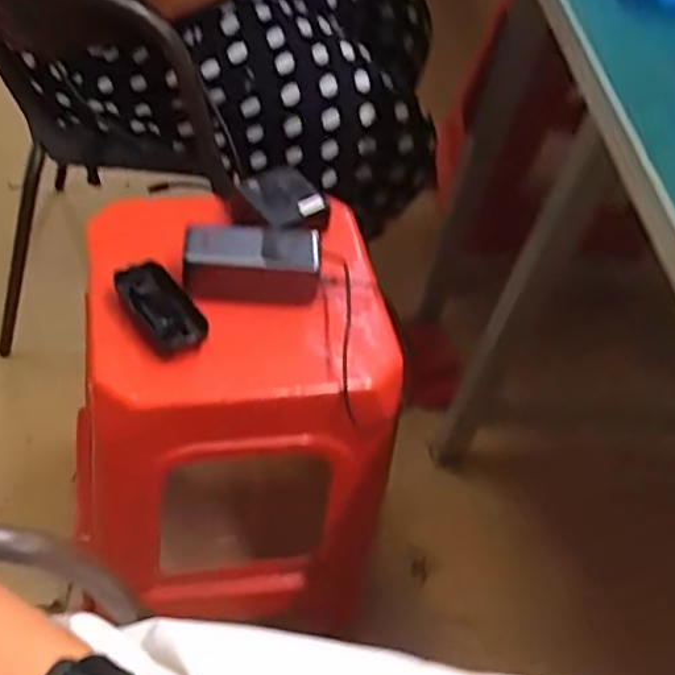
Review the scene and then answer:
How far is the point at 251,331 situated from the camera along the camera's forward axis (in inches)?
28.99

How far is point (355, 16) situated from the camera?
1.180m

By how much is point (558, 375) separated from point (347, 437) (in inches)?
24.28

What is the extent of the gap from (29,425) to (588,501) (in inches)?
38.97

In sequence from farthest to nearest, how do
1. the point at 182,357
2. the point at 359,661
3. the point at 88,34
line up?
the point at 88,34, the point at 182,357, the point at 359,661

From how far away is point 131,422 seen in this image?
0.681 meters

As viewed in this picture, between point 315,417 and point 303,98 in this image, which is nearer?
point 315,417

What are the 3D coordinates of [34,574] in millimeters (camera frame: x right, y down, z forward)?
(-179, 139, 409)

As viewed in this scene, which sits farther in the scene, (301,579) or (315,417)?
(301,579)

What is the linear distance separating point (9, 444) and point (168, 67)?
0.725 m

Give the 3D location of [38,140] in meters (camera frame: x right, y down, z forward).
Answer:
(-0.422, -0.274, 1.069)

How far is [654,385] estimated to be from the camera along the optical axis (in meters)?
1.262

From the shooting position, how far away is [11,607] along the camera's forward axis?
0.972 ft

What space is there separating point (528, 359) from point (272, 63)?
566 mm

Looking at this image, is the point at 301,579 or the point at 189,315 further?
the point at 301,579

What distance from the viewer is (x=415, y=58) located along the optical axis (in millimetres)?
1348

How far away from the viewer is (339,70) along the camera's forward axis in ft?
3.339

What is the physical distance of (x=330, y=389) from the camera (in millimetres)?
694

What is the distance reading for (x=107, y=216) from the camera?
84.2 centimetres

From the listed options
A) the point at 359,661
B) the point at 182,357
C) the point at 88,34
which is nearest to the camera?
the point at 359,661

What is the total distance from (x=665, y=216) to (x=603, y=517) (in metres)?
0.998

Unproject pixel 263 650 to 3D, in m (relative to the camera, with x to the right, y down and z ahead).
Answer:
(-0.046, 0.198, 0.450)

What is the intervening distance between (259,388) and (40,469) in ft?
2.629
